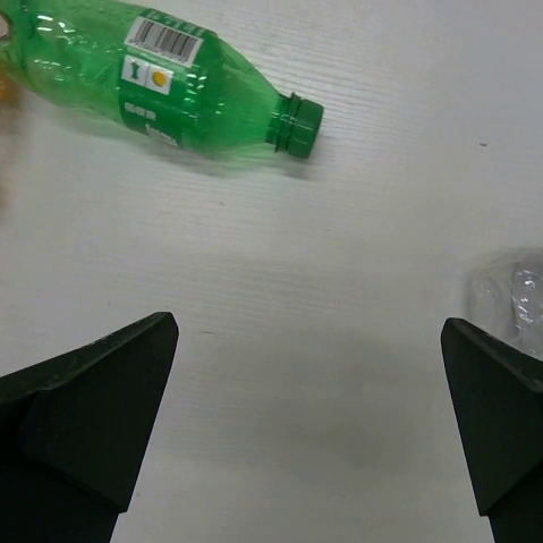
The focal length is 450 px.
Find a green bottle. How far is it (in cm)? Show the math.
Pixel: (128, 62)
Opposite edges: (7, 21), (316, 132)
Size in pixels = √((316 − 7)² + (132 − 21)²) = 328 px
Real size ≈ 15.4 cm
Distance = focal length × real size ÷ size in pixels = 450 × 15.4 ÷ 328 = 21.1 cm
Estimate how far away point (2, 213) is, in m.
0.264
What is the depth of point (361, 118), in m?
0.269
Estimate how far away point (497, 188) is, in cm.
27.9
